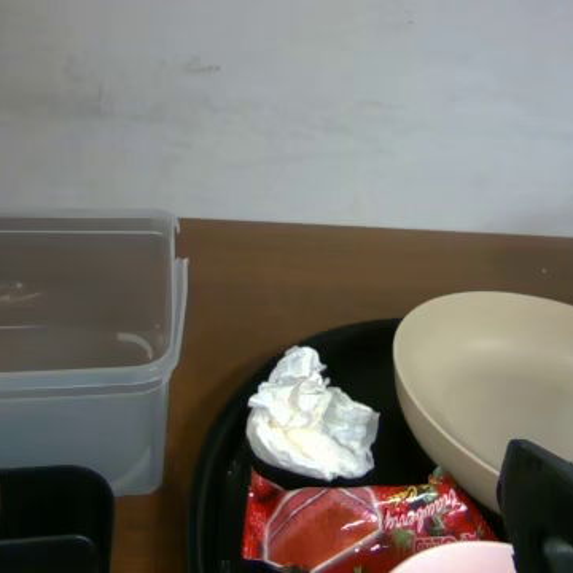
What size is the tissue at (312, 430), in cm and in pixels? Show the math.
True size ≈ 7.6 cm
Edge pixels: (264, 382), (358, 476)
Size in the image = √((358 − 264)² + (476 − 382)²) = 133 px
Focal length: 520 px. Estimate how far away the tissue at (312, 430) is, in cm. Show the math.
Distance from the camera = focal length × true size / size in the image = 520 × 7.6 / 133 = 29.7 cm
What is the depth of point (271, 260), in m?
0.547
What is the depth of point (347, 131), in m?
0.584
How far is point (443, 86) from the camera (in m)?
0.561
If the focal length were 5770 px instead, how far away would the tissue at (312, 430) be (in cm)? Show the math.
Distance from the camera = focal length × true size / size in the image = 5770 × 7.6 / 133 = 329.7 cm
